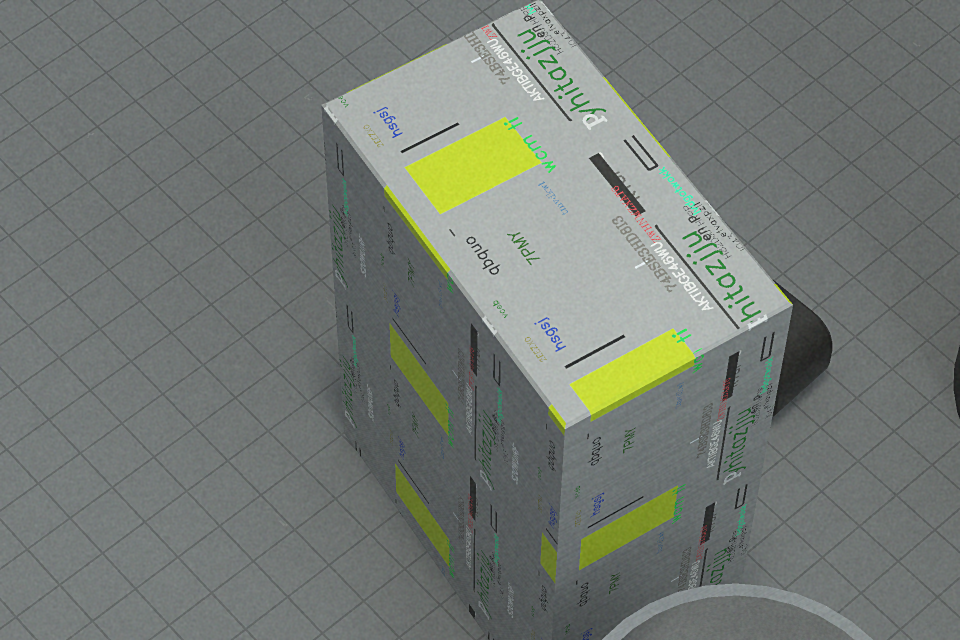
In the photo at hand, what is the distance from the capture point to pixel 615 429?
597 millimetres

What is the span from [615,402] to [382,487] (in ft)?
0.56

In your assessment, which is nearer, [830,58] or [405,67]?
[405,67]

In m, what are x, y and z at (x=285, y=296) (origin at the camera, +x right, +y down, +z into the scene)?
(-0.056, -0.007, 0.780)

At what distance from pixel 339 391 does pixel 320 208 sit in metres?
0.06

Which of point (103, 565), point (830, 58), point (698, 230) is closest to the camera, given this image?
point (698, 230)

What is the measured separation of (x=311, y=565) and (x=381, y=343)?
0.08 metres

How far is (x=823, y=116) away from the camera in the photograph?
81.6 cm

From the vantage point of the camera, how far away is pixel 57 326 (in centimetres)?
77.4

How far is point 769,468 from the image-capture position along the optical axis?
0.75 m

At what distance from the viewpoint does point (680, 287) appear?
0.60 meters

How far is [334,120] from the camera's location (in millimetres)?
627

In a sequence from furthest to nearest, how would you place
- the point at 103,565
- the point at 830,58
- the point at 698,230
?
1. the point at 830,58
2. the point at 103,565
3. the point at 698,230

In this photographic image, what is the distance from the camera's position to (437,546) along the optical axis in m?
0.72

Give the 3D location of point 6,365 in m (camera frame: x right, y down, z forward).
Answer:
(-0.133, 0.013, 0.766)

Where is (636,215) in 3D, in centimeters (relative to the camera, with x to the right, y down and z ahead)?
(3.5, -2.3, 61.2)

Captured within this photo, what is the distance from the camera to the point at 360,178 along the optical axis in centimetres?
62.9

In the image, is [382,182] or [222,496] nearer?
[382,182]

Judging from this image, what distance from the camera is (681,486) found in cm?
64.1

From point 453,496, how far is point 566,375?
105 millimetres

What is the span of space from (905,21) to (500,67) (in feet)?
0.79

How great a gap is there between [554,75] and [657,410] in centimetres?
8.6

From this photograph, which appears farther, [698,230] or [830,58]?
[830,58]
